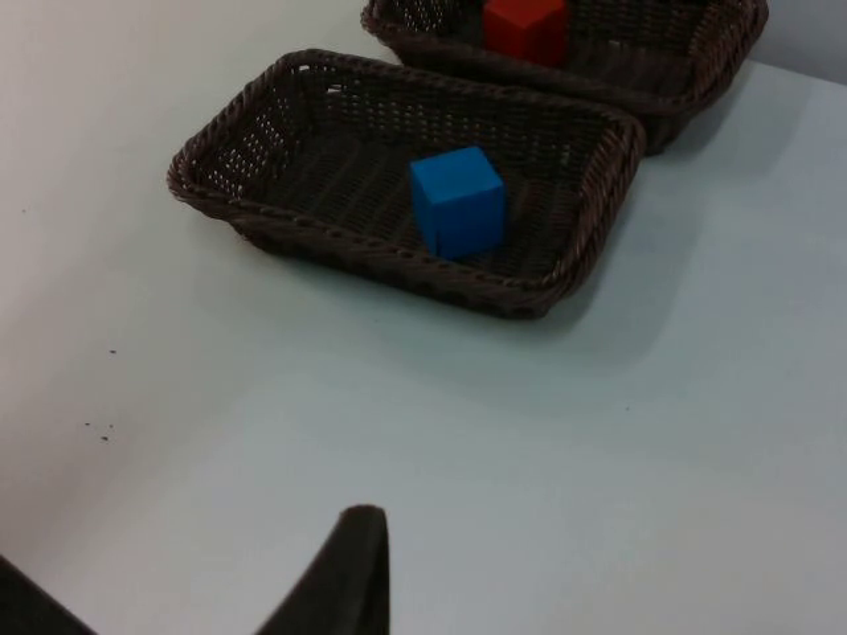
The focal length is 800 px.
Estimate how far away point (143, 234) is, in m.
0.601
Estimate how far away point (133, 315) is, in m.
0.546
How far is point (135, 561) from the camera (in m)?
0.427
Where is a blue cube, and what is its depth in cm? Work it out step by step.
Position in the image: (457, 201)
Endpoints: (447, 152), (473, 254)
Apparent size = √((473 − 447)² + (254 − 152)²) = 105 px
True size ≈ 7.0 cm
Depth = focal length × true size ÷ apparent size = 800 × 7.0 ÷ 105 = 53.3 cm
